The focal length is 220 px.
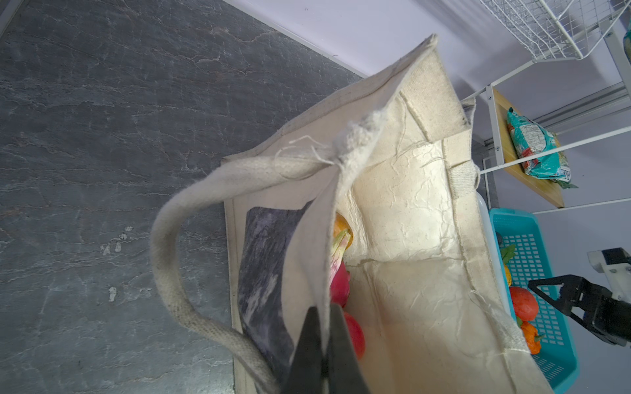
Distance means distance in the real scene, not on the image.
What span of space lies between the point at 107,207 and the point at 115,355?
154 mm

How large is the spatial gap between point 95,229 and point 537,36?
652mm

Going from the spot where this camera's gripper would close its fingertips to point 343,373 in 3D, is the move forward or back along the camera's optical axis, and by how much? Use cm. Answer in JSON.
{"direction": "back", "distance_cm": 3.3}

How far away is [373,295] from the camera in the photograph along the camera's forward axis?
0.327 m

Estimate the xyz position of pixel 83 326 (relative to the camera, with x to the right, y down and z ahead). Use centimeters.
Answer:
(-24.7, 12.9, 23.1)

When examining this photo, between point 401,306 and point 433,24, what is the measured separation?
53.4cm

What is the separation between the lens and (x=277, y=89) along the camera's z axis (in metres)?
0.422

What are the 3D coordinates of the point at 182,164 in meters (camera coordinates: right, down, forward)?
(-0.193, -0.040, 0.312)

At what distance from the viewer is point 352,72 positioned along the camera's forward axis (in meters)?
0.540

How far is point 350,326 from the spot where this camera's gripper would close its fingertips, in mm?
233

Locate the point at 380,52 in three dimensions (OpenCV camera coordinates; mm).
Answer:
(146, -322, 535)

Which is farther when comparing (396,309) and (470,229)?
(396,309)

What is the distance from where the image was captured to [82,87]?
10.98 inches

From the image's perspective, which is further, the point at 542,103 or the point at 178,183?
the point at 542,103

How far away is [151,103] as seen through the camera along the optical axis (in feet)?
1.024

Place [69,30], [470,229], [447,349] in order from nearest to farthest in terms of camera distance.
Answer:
[447,349] → [470,229] → [69,30]

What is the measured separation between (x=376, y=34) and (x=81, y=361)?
675mm

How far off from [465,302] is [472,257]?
49 mm

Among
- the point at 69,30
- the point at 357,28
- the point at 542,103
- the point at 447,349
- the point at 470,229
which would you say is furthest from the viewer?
the point at 542,103

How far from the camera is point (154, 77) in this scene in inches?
12.69

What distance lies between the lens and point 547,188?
0.530 m

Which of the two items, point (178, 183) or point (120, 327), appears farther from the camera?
point (178, 183)

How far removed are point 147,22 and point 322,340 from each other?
0.473 meters

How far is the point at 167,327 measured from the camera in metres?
0.262

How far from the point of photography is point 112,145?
28.0 centimetres

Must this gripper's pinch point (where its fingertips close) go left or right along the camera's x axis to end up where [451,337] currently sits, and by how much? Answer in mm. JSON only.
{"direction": "right", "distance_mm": 147}

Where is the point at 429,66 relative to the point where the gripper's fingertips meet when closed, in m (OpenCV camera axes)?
(0.070, -0.126, 0.046)
